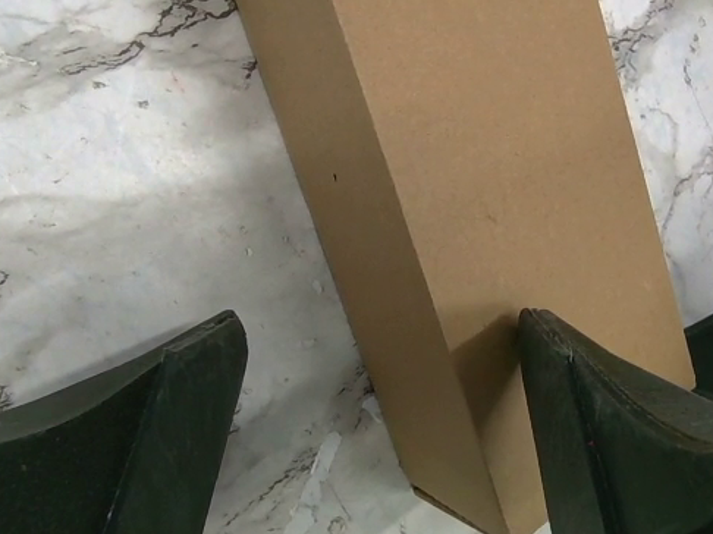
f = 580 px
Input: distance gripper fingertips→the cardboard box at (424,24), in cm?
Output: My estimate: 7.4 cm.
